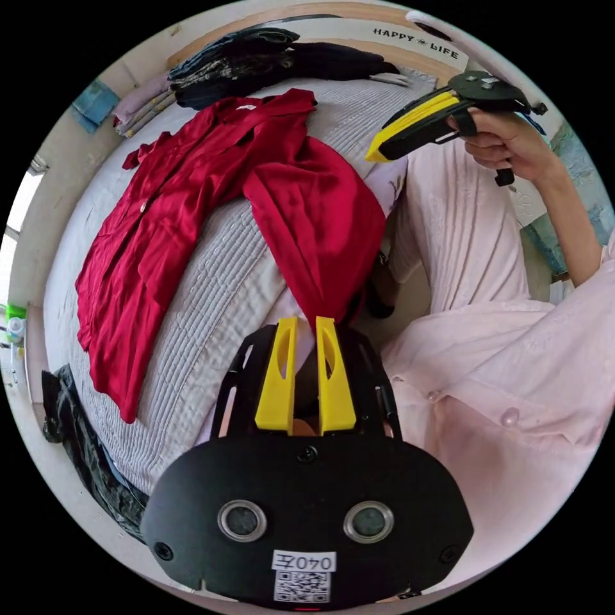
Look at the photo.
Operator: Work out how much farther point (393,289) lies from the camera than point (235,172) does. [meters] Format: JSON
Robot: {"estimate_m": 0.310}
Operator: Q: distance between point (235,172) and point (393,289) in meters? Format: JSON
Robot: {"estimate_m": 0.471}
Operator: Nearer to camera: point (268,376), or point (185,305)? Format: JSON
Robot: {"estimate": "point (268,376)"}
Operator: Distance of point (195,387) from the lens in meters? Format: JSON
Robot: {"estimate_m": 0.177}
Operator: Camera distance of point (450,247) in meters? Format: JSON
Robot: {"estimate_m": 0.212}
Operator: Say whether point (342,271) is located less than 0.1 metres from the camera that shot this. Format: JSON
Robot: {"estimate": false}
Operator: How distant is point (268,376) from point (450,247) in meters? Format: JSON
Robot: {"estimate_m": 0.291}
